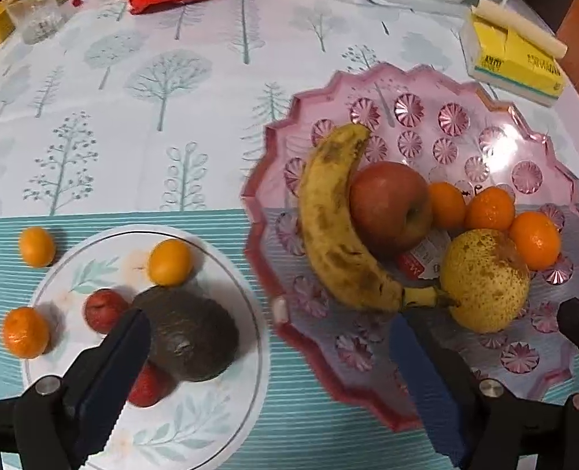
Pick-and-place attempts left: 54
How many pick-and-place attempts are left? 54 attempts
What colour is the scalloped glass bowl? Translucent pink
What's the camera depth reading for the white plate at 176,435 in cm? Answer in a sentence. The depth at the white plate at 176,435 is 20.9 cm.
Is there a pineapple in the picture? No, there is no pineapple in view.
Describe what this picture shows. A pink glass bowl and a white plate, both holding assorted fruit, sit on a tree-patterned cloth, with dark gripper fingers at the bottom edge.
